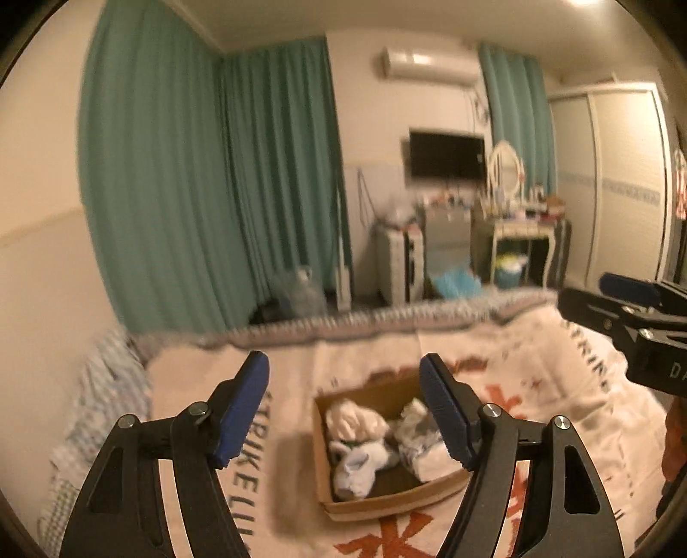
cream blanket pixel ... (292, 369)
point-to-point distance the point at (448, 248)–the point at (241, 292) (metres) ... 1.64
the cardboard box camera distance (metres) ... 0.24
